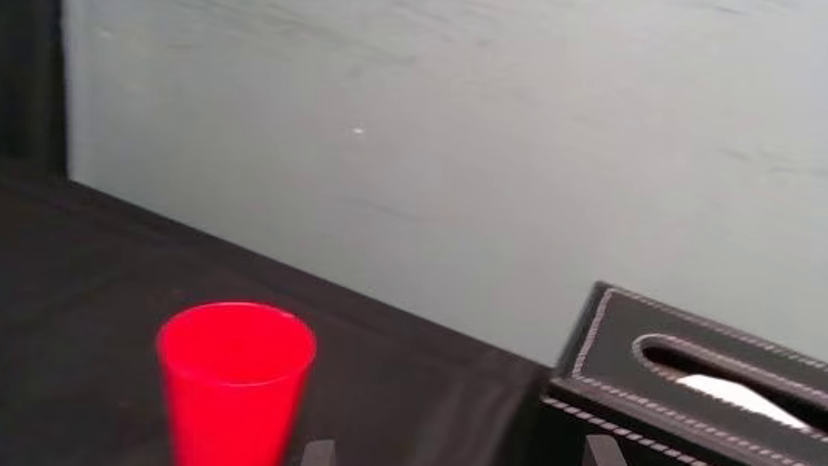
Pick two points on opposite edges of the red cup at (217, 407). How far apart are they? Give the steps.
Actual span ≈ 5.5 cm
Edges: (167, 407), (298, 407)
Span in pixels = 298 − 167 = 131 px
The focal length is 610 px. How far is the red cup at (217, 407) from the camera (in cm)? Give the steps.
Distance = focal length × actual span ÷ span in pixels = 610 × 5.5 ÷ 131 = 25.6 cm
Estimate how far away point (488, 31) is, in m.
0.663
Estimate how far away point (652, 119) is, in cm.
63.7
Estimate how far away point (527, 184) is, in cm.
70.6
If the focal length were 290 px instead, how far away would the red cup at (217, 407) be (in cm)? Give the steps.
Distance = focal length × actual span ÷ span in pixels = 290 × 5.5 ÷ 131 = 12.2 cm
